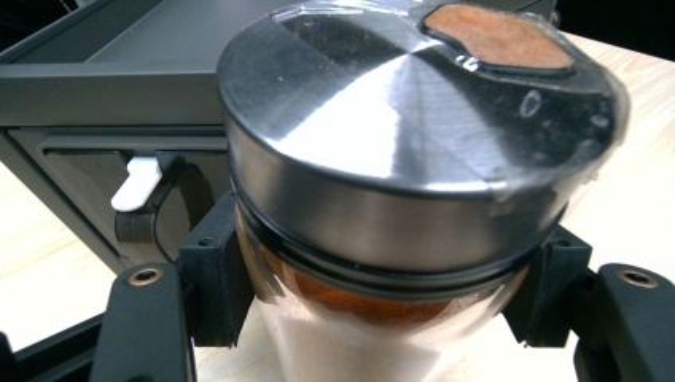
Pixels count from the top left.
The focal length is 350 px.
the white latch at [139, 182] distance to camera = 100 mm.
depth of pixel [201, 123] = 102 mm.
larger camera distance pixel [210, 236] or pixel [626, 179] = Pixel [626, 179].
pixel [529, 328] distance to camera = 75 mm.
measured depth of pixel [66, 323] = 218 mm.
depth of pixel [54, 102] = 116 mm.
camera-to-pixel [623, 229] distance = 253 mm.
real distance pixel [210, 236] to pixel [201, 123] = 43 mm.
